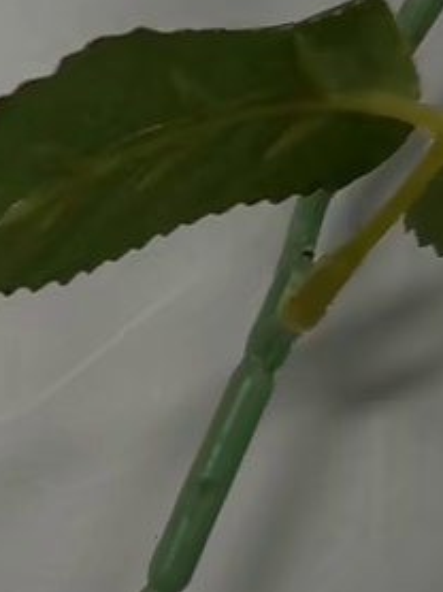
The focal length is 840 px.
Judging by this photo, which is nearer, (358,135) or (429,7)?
(358,135)

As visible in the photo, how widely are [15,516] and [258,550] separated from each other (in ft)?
0.12

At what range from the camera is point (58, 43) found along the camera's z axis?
0.14 metres

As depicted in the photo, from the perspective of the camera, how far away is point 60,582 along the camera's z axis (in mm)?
121

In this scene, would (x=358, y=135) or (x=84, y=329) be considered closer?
(x=358, y=135)

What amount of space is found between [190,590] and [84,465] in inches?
0.97

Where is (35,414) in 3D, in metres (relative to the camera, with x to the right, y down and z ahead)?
(-0.029, 0.018, 0.126)

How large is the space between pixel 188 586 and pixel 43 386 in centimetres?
3.8

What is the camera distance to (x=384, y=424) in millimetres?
125

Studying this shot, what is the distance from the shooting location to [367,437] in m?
0.12

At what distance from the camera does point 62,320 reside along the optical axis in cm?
12.8

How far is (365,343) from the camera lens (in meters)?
0.13

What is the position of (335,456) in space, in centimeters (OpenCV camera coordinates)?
(1.7, 2.4, 12.5)

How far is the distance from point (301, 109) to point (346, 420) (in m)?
0.05

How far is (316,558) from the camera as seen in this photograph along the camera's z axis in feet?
0.40

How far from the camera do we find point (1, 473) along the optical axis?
0.407 feet

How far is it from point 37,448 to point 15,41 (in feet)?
0.21

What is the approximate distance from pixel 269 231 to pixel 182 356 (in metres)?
0.02

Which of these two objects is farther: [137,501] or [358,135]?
[137,501]

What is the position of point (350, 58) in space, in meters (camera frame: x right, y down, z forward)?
(0.012, -0.023, 0.087)

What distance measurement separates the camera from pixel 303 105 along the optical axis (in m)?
0.09
